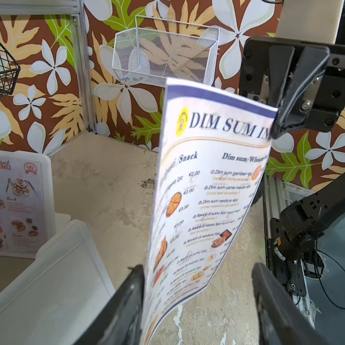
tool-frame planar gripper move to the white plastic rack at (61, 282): Left: 185mm and down: 172mm
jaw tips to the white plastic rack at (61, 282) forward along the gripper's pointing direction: 112mm
